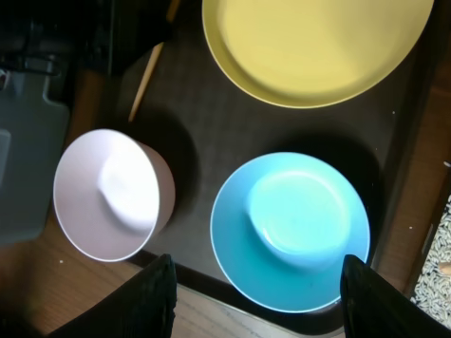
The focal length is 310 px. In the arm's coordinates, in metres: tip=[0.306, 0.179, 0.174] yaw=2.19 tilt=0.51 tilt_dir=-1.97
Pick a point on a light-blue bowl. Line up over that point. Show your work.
Light-blue bowl: pixel (290, 223)
Where the gripper would land: (313, 211)
Error right in the image ≈ -0.020 m
Error up in the image ≈ -0.011 m
Image right, in the arm's axes = (cos(yaw), sin(yaw)) = (cos(2.19), sin(2.19)) = (-0.580, 0.814)
Image up, in the arm's axes = (-sin(yaw), cos(yaw)) = (-0.814, -0.580)
Move = error right × image right + error up × image up = -0.020 × (-0.580, 0.814) + (-0.011) × (-0.814, -0.580) = (0.021, -0.010) m
Goal = tip + move = (0.306, 0.179) + (0.021, -0.010) = (0.327, 0.169) m
Length of the move = √(0.021² + (-0.010)²) = 0.023 m
Lined up before the move (within 0.02 m)? 0.023 ≥ 0.02, so no
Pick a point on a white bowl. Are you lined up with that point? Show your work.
White bowl: pixel (115, 185)
Where the gripper would land: (313, 211)
Error right in the image ≈ -0.209 m
Error up in the image ≈ 0.017 m
Image right, in the arm's axes = (cos(yaw), sin(yaw)) = (cos(2.19), sin(2.19)) = (-0.580, 0.814)
Image up, in the arm's axes = (-sin(yaw), cos(yaw)) = (-0.814, -0.580)
Move = error right × image right + error up × image up = -0.209 × (-0.580, 0.814) + 0.017 × (-0.814, -0.580) = (0.107, -0.180) m
Goal = tip + move = (0.306, 0.179) + (0.107, -0.180) = (0.413, -0.001) m
Length of the move = √(0.107² + (-0.180)²) = 0.209 m
Lined up (within 0.02 m)? 0.209 ≥ 0.02, so no
